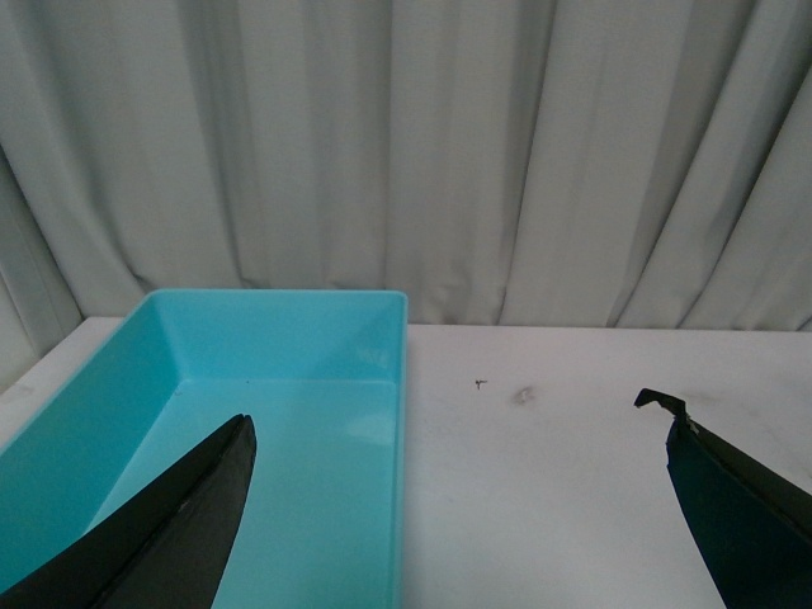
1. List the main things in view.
bin, table, curtain, two gripper fingers
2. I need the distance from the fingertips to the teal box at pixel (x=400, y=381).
Looks like 11.5 in.
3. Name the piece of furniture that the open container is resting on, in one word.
table
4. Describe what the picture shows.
An empty turquoise bin sits on a white tabletop in front of a pale grey curtain, with two dark gripper fingers reaching in from the bottom corners.
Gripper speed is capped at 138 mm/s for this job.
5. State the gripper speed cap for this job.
138 mm/s
